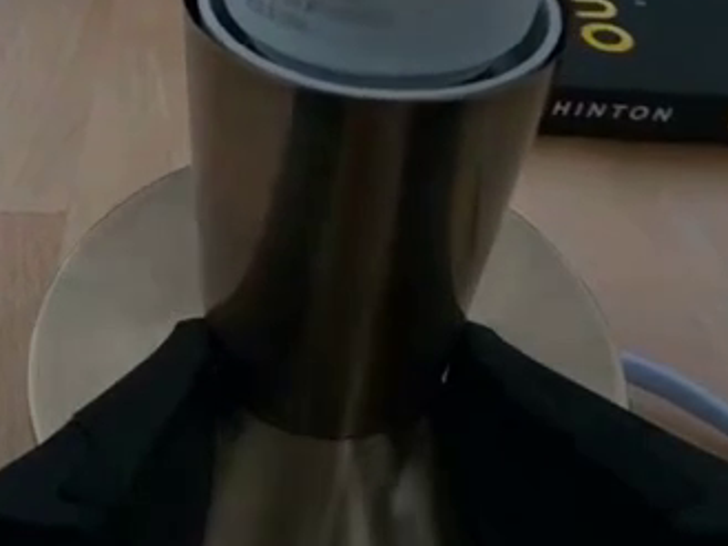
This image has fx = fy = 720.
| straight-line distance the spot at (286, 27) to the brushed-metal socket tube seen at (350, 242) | 1 inch |
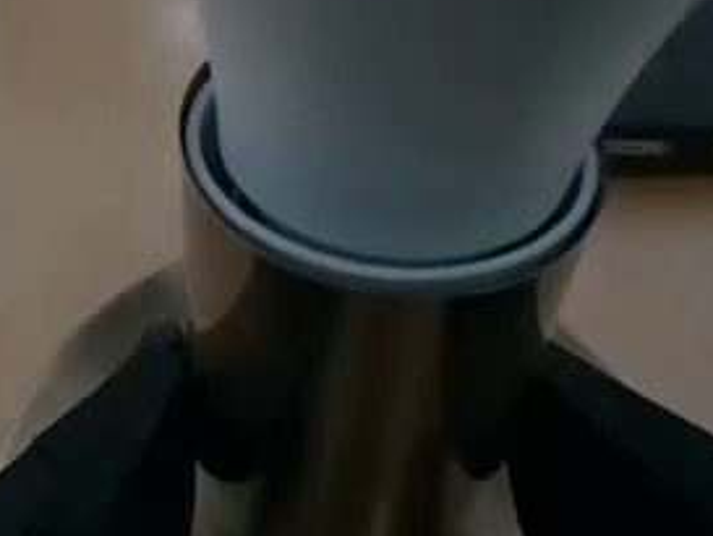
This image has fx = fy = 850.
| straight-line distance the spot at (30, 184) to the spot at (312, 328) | 5 inches |
